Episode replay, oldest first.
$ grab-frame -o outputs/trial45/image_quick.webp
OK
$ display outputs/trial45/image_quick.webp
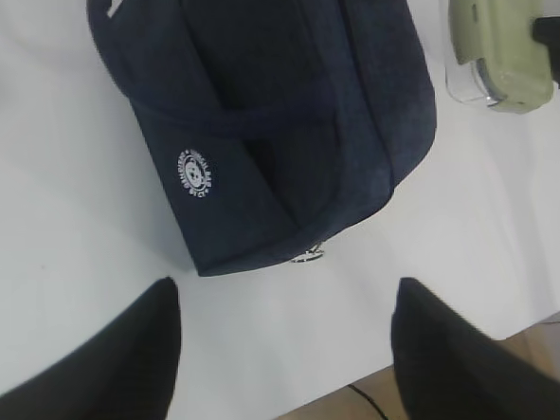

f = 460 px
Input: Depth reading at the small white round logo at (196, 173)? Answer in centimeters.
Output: 21.6
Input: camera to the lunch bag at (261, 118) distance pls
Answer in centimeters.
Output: 15.9
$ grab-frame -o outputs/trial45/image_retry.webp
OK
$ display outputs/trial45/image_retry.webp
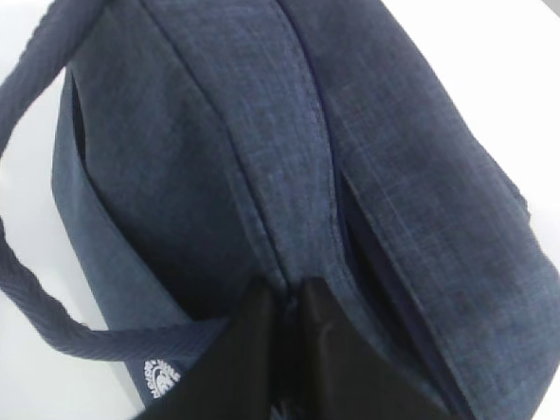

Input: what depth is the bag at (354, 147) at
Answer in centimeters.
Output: 11.6
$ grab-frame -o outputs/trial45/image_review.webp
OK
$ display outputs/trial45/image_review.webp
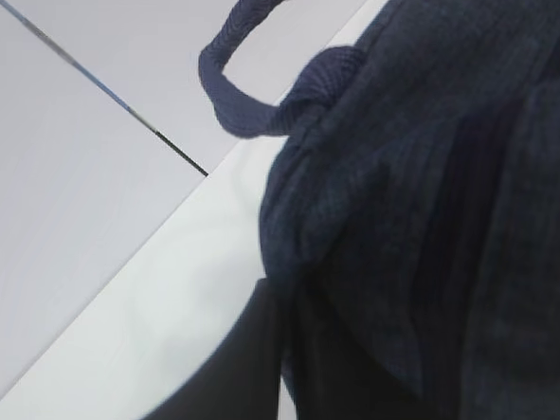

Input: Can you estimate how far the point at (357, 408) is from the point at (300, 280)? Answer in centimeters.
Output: 4.6
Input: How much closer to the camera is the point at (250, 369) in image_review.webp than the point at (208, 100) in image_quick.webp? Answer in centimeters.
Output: 10.4
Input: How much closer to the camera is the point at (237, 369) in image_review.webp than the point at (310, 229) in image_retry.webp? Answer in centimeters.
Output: 2.6
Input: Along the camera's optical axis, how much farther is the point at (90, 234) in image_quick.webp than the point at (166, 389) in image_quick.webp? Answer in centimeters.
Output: 14.3
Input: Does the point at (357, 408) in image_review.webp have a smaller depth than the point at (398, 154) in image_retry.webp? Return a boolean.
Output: true
